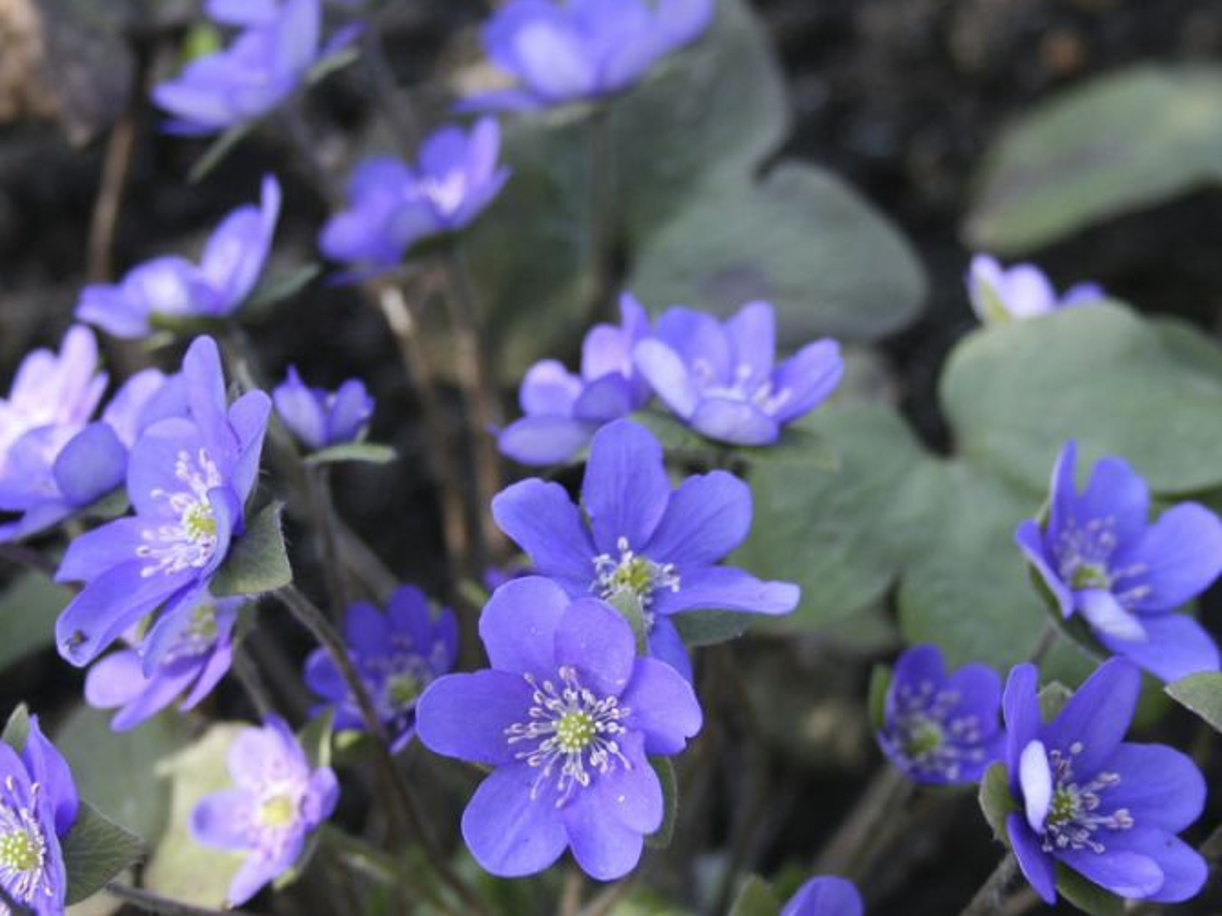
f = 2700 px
Operator: The purple flower @ [166, 518], length end to end?
Robot: 1.1 inches.
Operator: How far is the purple flower @ [166, 518] from where the picture was taken?
Robot: 9.1 inches.
